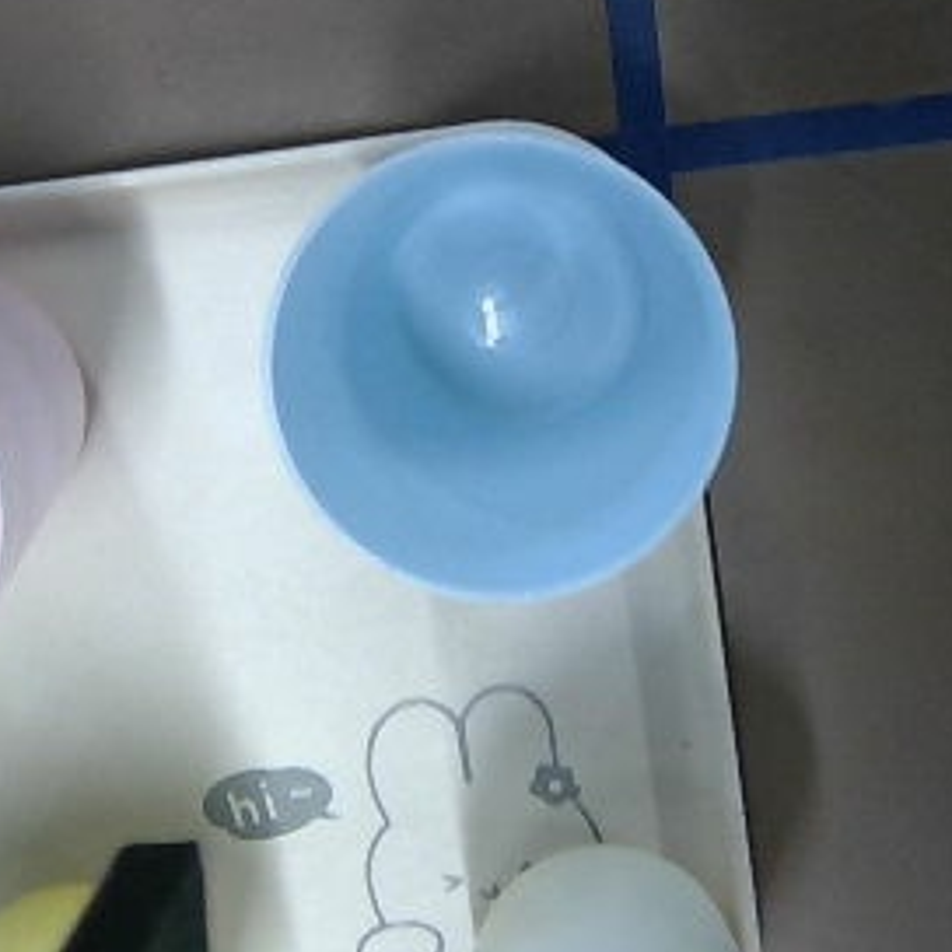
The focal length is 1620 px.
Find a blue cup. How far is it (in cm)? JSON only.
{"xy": [498, 327], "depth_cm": 34.3}
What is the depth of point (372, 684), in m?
0.356
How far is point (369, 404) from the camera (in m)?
0.309
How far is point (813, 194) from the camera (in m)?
0.343
